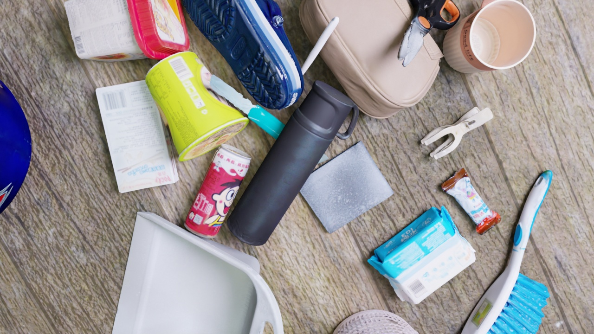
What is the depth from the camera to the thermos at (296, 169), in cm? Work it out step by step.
Edge pixels: (343, 93), (240, 241)
Real size across the line of sight ≈ 25.0 cm
Size in the image = √((343 - 240)² + (241 - 93)²) = 180 px
Focal length ≈ 430 px
Depth = focal length · real size / size in the image = 430 · 25.0 / 180 = 59.7 cm
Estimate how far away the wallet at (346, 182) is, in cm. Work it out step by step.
Edge pixels: (312, 210), (378, 167)
Real size across the line of sight ≈ 12.0 cm
Size in the image = √((378 - 312)² + (210 - 167)²) = 79 px
Depth = focal length · real size / size in the image = 430 · 12.0 / 79 = 65.3 cm
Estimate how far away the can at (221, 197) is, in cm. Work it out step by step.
Edge pixels: (237, 148), (197, 235)
Real size across the line of sight ≈ 14.2 cm
Size in the image = √((237 - 197)² + (235 - 148)²) = 96 px
Depth = focal length · real size / size in the image = 430 · 14.2 / 96 = 63.6 cm
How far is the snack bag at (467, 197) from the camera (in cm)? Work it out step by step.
Edge pixels: (450, 176), (490, 229)
Real size across the line of sight ≈ 10.0 cm
Size in the image = √((490 - 450)² + (229 - 176)²) = 66 px
Depth = focal length · real size / size in the image = 430 · 10.0 / 66 = 65.2 cm
